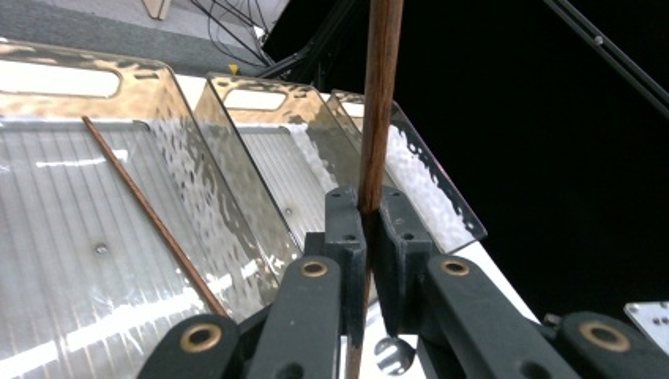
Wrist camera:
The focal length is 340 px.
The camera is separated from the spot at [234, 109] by 40 cm.
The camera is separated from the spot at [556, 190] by 107 cm.
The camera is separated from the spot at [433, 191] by 54 cm.
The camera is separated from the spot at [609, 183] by 98 cm.
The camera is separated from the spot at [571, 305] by 109 cm.
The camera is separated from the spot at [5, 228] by 23 cm.
